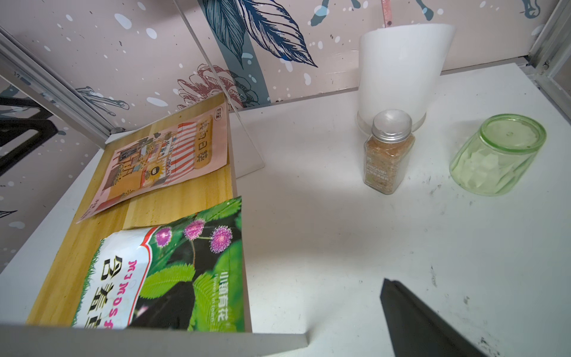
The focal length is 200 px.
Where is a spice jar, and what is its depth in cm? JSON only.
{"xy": [389, 143], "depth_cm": 23.7}
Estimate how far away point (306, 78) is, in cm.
51.3
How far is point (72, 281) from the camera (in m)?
0.182
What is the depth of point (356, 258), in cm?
27.5
